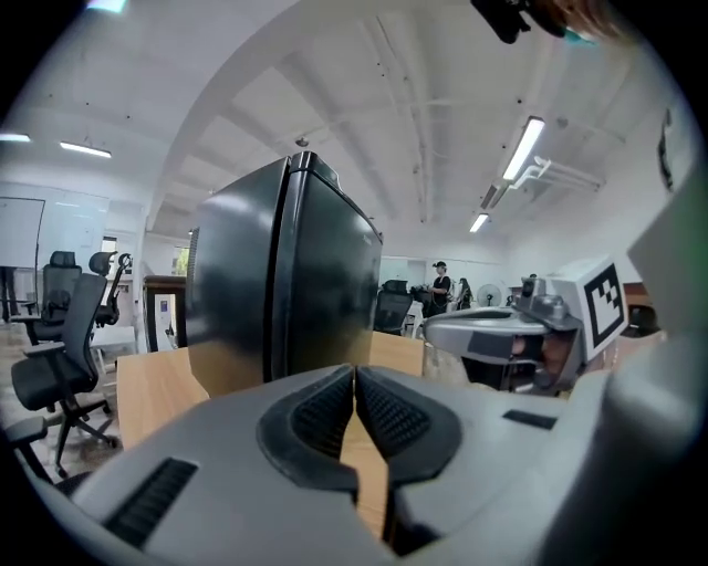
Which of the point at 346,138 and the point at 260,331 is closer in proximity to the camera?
the point at 260,331

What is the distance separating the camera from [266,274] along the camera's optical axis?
0.626 ft

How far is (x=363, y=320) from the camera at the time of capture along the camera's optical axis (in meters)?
0.43

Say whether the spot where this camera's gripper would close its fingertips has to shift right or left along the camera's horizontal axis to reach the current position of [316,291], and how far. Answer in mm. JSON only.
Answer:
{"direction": "left", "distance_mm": 59}

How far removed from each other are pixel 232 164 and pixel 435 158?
15.826 feet

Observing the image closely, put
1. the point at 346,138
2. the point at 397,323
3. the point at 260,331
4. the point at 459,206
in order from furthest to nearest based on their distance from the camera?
the point at 459,206 > the point at 346,138 > the point at 397,323 > the point at 260,331

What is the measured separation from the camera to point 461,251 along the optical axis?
16.917 ft

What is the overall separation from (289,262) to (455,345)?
0.19m

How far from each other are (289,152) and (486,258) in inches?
258.74

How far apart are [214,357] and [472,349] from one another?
40.2cm

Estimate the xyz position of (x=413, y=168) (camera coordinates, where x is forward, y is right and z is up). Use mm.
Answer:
(2961, 1231, 2365)

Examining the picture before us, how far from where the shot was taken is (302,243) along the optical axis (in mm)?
192

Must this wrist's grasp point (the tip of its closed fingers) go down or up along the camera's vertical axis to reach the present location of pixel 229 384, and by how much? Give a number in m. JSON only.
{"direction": "down", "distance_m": 0.129}

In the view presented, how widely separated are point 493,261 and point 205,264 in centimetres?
674.9

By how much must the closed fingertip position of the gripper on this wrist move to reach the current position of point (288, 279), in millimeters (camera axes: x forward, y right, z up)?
(75, -83, 58)

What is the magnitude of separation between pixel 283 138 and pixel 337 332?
4118 mm

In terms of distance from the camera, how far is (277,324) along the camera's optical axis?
188 mm

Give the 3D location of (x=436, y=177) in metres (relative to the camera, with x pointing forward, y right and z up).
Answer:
(3.180, 1.864, 2.377)

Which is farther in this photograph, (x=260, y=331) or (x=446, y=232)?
(x=446, y=232)

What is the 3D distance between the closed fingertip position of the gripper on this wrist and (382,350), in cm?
77.8

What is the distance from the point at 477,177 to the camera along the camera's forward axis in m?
2.72

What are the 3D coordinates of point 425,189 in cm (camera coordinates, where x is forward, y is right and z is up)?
(359.6, 175.1, 227.9)

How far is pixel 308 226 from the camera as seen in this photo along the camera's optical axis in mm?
197

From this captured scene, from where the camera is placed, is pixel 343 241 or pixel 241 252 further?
pixel 343 241

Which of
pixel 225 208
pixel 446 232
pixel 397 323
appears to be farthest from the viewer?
pixel 446 232

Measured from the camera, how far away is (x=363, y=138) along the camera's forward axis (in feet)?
8.34

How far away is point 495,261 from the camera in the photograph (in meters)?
4.67
